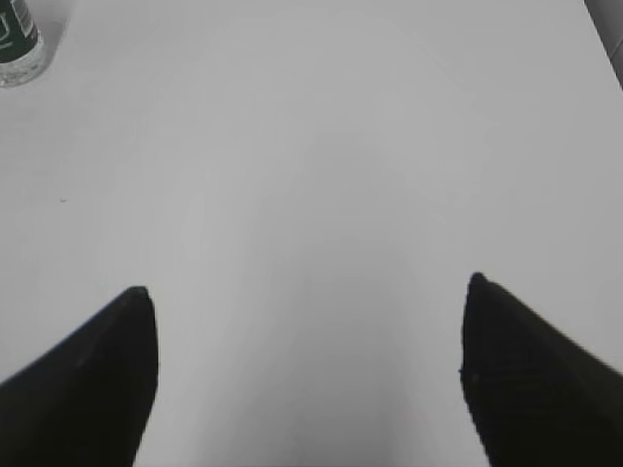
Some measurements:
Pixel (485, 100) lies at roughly 476 mm from the camera.
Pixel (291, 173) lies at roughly 421 mm from the camera.
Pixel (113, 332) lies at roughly 99 mm from the camera.
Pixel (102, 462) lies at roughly 95 mm from the camera.
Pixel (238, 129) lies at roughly 439 mm from the camera.
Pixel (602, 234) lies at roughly 413 mm from the camera.
